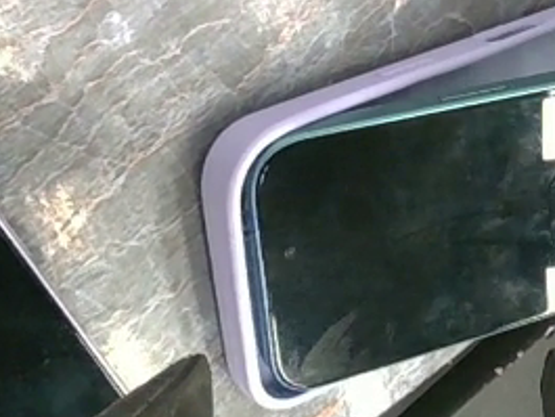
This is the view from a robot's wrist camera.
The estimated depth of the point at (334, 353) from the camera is 20.0cm.
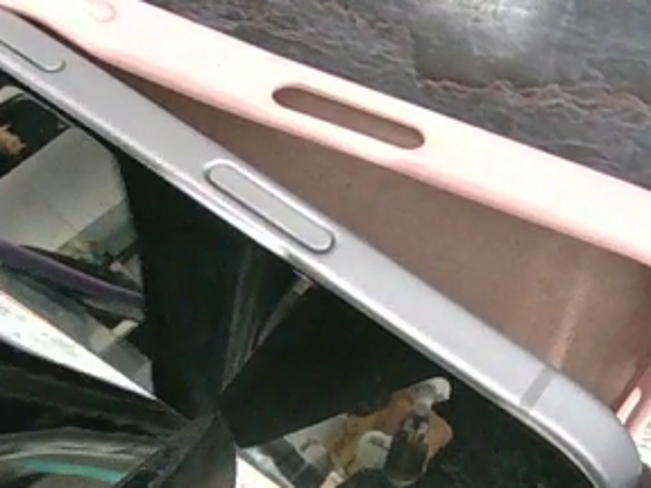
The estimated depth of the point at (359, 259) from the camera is 10.1cm.
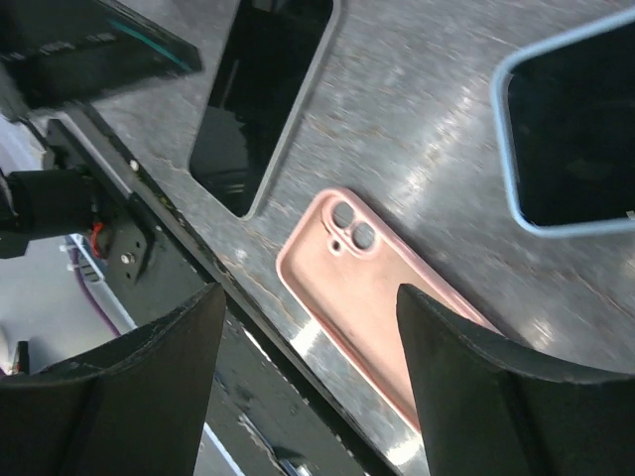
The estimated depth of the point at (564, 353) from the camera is 17.3cm.
